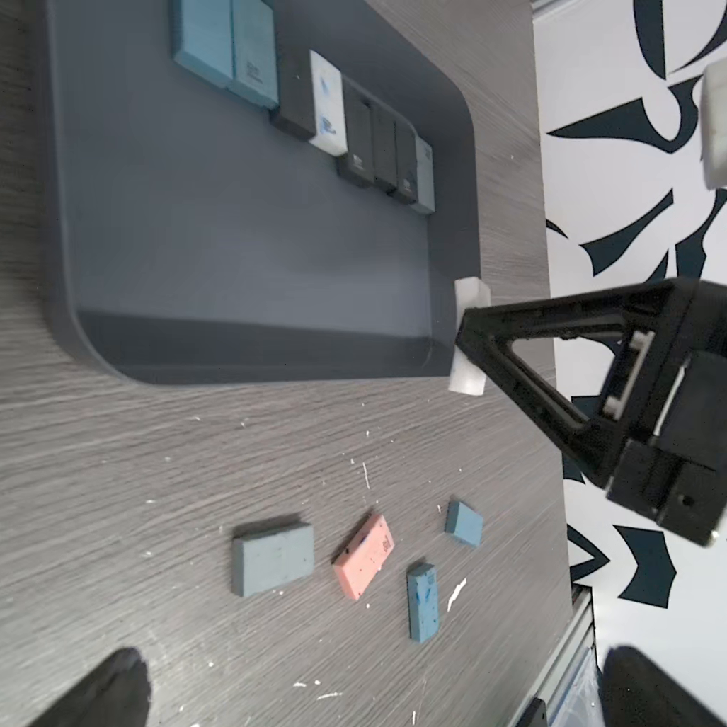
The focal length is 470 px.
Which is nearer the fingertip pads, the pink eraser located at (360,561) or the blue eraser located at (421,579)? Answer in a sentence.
Measured against the pink eraser located at (360,561) and the blue eraser located at (421,579), the gripper tips sit closer to the pink eraser.
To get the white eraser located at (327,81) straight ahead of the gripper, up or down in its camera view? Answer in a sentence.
To point straight at the white eraser located at (327,81), the robot's hand shifts in its camera picture up.
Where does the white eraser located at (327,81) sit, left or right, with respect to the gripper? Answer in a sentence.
In the photo, the white eraser located at (327,81) is found to the left of the gripper.
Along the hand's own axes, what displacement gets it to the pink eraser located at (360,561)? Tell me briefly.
It's 0.3 cm left, 11.6 cm down and 15.3 cm forward.
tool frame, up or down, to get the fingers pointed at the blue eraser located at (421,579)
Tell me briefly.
Go down.
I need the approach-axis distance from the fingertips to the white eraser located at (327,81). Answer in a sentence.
Along the tool axis, the white eraser located at (327,81) sits beyond the tool tip by 25.1 cm.
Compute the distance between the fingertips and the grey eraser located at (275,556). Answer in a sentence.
The distance separating the grey eraser located at (275,556) from the fingertips is 14.6 cm.
